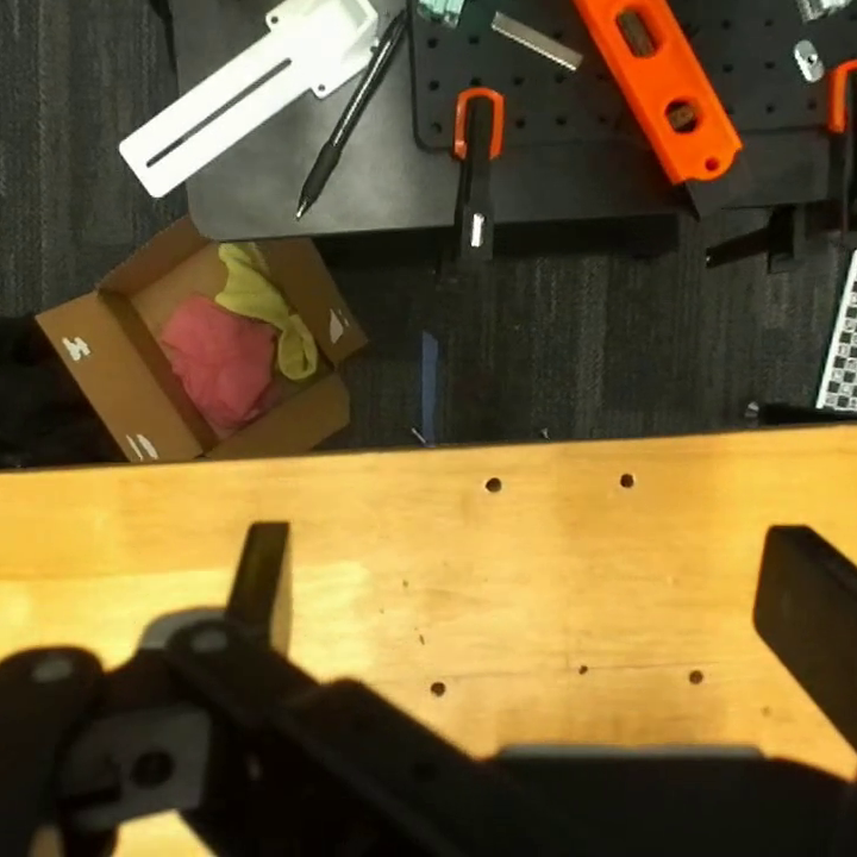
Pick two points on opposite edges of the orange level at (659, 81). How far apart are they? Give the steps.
Actual span ≈ 4.7 cm
Edge pixels: (626, 99), (698, 61)
Span in pixels = √((698 − 626)² + (99 − 61)²) = 81 px
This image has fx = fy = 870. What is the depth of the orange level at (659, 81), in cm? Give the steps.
Depth = focal length × actual span / span in pixels = 870 × 4.7 / 81 = 50.5 cm
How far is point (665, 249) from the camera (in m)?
1.454
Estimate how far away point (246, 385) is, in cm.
143.1
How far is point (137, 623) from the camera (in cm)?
54.9
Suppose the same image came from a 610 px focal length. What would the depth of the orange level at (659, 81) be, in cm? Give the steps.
Depth = focal length × actual span / span in pixels = 610 × 4.7 / 81 = 35.4 cm
